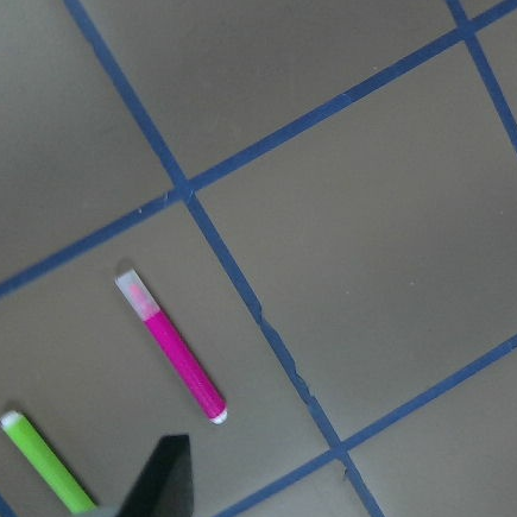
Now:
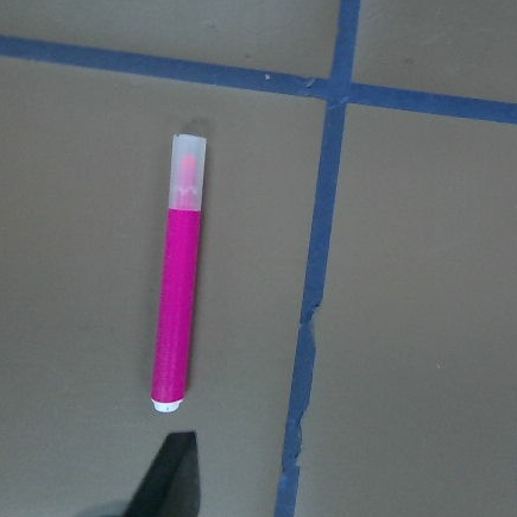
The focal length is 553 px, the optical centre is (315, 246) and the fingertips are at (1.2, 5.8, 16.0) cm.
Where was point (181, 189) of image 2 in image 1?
[141, 306]
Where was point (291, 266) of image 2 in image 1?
[231, 300]
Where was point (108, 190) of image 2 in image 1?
[99, 332]
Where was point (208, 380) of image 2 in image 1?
[231, 388]
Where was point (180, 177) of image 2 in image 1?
[135, 300]
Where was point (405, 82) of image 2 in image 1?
[218, 158]
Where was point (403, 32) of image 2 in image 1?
[197, 130]
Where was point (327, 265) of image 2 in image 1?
[249, 285]
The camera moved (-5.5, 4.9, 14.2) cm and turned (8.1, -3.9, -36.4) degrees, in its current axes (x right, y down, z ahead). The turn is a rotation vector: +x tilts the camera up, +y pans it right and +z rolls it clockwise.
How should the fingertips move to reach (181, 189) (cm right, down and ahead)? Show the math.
Same point in image 1: (141, 306)
Lens distortion: small
With the camera's turn undone = (141, 306) rotated by (-8.1, 3.9, 36.4) degrees = (152, 276)
Parallax in y = 276 − 189 = 87 px
Pixels from centre = 276 − 246 = 30 px
Depth = (focal length × move down − pixels from centre × move ahead) / parallax = (553 × 4.9 − 30 × 14.2) / 87 = (2709.7 − 426) / 87 = 2283.7 / 87 = 26.2 cm
Right of the camera = (x − centre x) × depth / focal length = (181 − 315) × 26.2 / 553 = -6.3 cm
Down from the camera = (y − centre y) × depth / focal length = (189 − 246) × 26.2 / 553 = -2.7 cm
Offset = (right, down, depth) − fingertips = (-6.3, -2.7, 26.2) − (1.2, 5.8, 16.0) = (-7.5, -8.5, 10.2) cm
Between the fingers? no
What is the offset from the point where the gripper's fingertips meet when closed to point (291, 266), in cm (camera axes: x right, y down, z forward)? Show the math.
Same point in image 1: (231, 300)
Lens distortion: small
With the camera's turn undone = (231, 300) rotated by (-8.1, 3.9, 36.4) degrees = (226, 324)
Parallax in x = 226 − 291 = -65 px
Pixels from centre = 226 − 315 = -89 px
Depth = (focal length × move right − pixels from centre × move ahead) / parallax = (553 × (-5.5) − (-89) × 14.2) / (-65) = (-3041.5 − (-1263.8)) / (-65) = -1777.7 / (-65) = 27.3 cm
Right of the camera = (x − centre x) × depth / focal length = (291 − 315) × 27.3 / 553 = -1.2 cm
Down from the camera = (y − centre y) × depth / focal length = (266 − 246) × 27.3 / 553 = 1.0 cm
Offset = (right, down, depth) − fingertips = (-1.2, 1.0, 27.3) − (1.2, 5.8, 16.0) = (-2.4, -4.8, 11.3) cm
Between the fingers? no
